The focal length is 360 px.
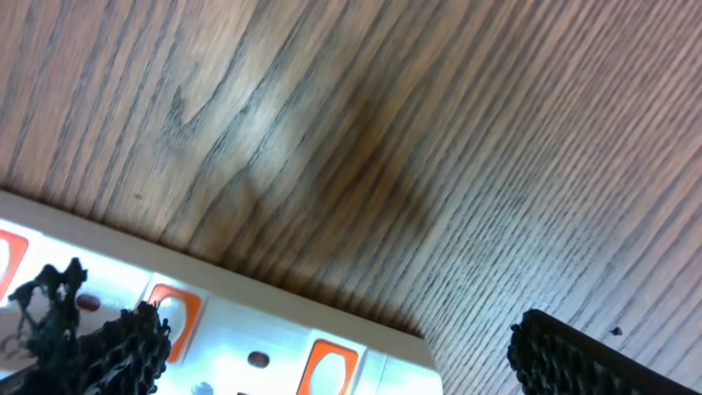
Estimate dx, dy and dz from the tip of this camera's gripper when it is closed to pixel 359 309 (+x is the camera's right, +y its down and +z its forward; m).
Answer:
(0.005, 0.009, 0.042)

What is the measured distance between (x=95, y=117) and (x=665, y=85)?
0.19m

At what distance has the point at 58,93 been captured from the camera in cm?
11.6

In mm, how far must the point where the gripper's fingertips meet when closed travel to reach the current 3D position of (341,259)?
39

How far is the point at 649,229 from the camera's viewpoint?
0.431ft

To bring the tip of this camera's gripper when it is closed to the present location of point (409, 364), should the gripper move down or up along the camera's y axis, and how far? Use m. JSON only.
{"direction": "down", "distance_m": 0.022}

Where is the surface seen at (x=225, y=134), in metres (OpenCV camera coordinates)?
(-0.042, -0.021, 0.120)

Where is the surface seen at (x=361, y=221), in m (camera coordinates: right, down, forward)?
(0.005, 0.009, 0.128)

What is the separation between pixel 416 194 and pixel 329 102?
4.4 centimetres

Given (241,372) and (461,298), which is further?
(461,298)

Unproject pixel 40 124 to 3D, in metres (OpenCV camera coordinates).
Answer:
(-0.104, -0.024, 0.119)

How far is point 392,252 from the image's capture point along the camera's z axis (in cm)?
13.1

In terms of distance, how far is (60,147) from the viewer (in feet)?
0.40

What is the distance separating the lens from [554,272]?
5.30 inches

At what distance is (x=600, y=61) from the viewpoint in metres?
0.12

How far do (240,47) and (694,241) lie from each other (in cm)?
17.8

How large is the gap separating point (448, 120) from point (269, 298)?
0.09 metres

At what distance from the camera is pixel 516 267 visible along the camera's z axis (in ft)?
0.44

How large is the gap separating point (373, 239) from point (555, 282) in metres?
0.07

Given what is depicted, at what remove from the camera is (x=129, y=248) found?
11.9 centimetres

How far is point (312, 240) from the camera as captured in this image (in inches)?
5.11

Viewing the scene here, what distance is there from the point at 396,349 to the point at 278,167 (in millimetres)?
76

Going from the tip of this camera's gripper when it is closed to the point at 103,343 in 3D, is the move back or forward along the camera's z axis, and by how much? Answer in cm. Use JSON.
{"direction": "back", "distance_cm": 2.4}

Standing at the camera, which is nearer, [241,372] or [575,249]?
[241,372]
